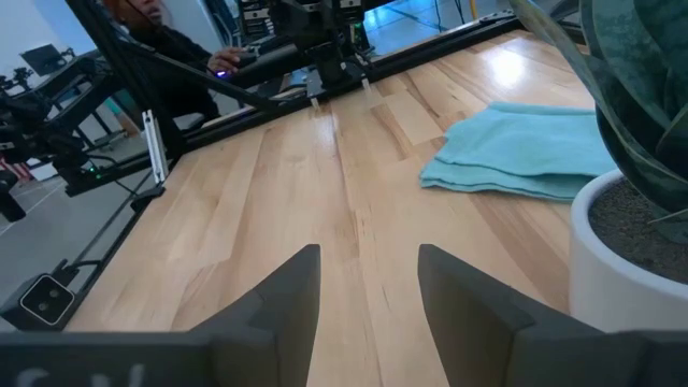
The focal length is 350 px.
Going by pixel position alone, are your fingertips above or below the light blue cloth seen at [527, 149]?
below
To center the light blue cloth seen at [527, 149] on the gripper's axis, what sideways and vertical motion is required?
right 167 millimeters; down 20 millimeters
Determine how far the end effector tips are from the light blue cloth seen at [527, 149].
286 millimeters
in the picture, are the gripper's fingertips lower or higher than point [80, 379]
higher
